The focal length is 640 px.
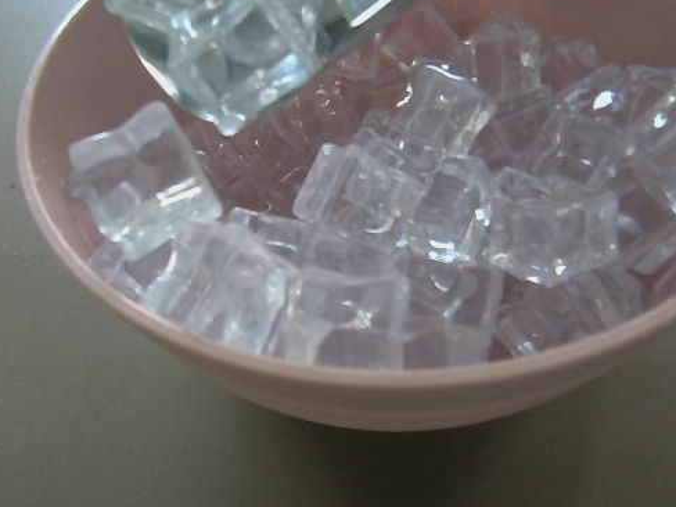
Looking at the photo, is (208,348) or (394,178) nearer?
(208,348)

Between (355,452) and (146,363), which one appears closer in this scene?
(355,452)

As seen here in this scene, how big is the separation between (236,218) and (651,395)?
144 millimetres

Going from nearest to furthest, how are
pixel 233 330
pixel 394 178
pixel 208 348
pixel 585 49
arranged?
pixel 208 348, pixel 233 330, pixel 394 178, pixel 585 49

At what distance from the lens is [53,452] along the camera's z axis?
0.21m

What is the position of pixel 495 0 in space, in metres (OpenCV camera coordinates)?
(0.055, -0.089, 0.233)

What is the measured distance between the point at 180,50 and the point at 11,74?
23.7cm

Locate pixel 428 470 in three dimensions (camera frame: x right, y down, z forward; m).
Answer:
(0.028, 0.068, 0.201)

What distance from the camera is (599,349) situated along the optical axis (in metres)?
0.12

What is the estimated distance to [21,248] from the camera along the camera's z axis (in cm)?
26.8

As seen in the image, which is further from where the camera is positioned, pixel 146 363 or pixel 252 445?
pixel 146 363

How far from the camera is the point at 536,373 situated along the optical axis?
0.12 metres

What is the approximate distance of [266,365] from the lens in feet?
0.39

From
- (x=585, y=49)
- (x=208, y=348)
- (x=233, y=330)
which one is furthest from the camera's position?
(x=585, y=49)

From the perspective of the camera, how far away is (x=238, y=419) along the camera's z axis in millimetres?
216

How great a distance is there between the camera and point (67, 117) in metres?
0.18

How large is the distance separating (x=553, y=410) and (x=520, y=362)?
0.10m

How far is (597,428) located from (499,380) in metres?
0.11

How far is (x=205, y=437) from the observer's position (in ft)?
0.70

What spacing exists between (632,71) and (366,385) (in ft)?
0.48

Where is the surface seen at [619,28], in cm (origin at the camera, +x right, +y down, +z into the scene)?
(9.0, -7.2, 21.4)

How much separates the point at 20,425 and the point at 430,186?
0.532 ft

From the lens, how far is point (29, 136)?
0.16m
